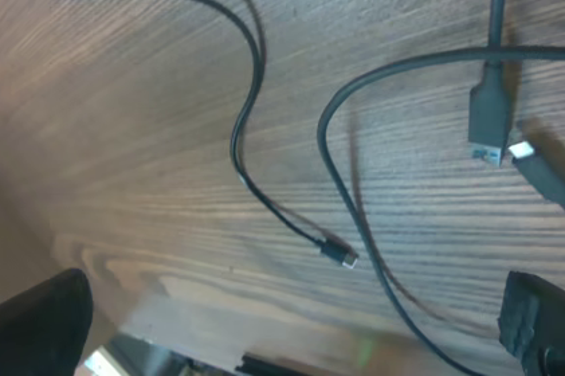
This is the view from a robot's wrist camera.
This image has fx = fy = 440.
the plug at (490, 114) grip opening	14 millimeters
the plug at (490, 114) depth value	169 millimeters
